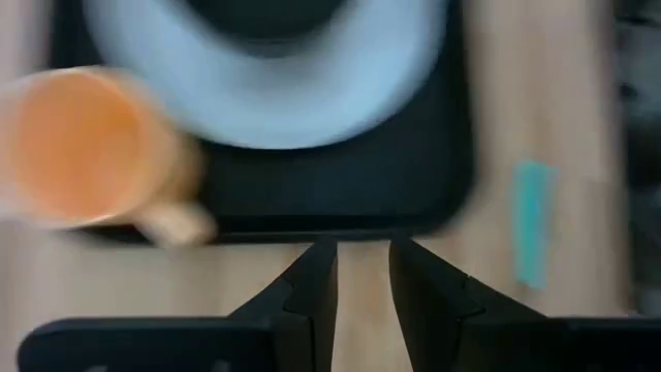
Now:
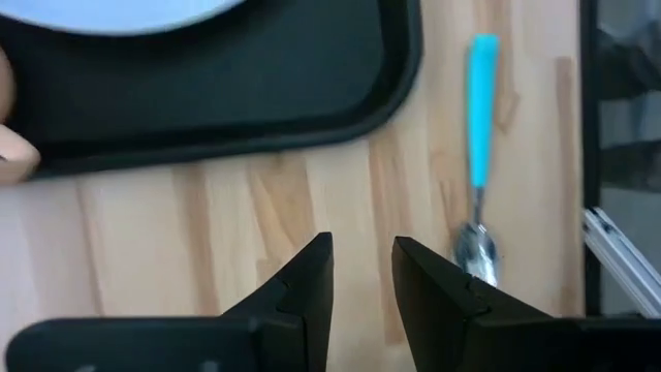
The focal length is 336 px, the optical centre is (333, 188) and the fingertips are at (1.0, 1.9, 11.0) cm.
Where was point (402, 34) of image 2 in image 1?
[467, 158]
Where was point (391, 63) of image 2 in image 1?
[456, 179]
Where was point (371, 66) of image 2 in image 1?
[441, 179]
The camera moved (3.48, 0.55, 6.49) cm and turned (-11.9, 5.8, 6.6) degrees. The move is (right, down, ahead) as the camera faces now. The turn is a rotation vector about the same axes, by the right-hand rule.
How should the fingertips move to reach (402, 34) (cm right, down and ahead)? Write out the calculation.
Same point in image 1: (467, 158)
Lens distortion: small
Corrected for the turn = (467, 158) rotated by (11.9, -5.8, -6.6) degrees = (426, 74)
Shift in y = 74 - 34 = 40 px
Pixels from centre = 74 - 188 = -114 px
Depth = (focal length · move down - pixels from centre · move ahead) / shift = (336 · 0.55 - (-114) · 6.49) / 40 = (184.8 - (-739.86)) / 40 = 924.66 / 40 = 23.1 cm
Right of the camera = (x - centre x) · depth / focal length = (402 - 333) · 23.1 / 336 = 4.7 cm
Down from the camera = (y - centre y) · depth / focal length = (34 - 188) · 23.1 / 336 = -10.6 cm
Offset = (right, down, depth) - fingertips = (4.7, -10.6, 23.1) - (1.0, 1.9, 11.0) = (3.7, -12.5, 12.1) cm
Is that point where the fingertips would close? no
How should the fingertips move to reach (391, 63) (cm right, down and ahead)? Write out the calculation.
Same point in image 1: (456, 179)
Lens distortion: small
Corrected for the turn = (456, 179) rotated by (11.9, -5.8, -6.6) degrees = (416, 97)
Shift in y = 97 - 63 = 34 px
Pixels from centre = 97 - 188 = -91 px
Depth = (focal length · move down - pixels from centre · move ahead) / shift = (336 · 0.55 - (-91) · 6.49) / 34 = (184.8 - (-590.59)) / 34 = 775.39 / 34 = 22.8 cm
Right of the camera = (x - centre x) · depth / focal length = (391 - 333) · 22.8 / 336 = 3.9 cm
Down from the camera = (y - centre y) · depth / focal length = (63 - 188) · 22.8 / 336 = -8.5 cm
Offset = (right, down, depth) - fingertips = (3.9, -8.5, 22.8) - (1.0, 1.9, 11.0) = (2.9, -10.4, 11.8) cm
Is that point where the fingertips would close? no
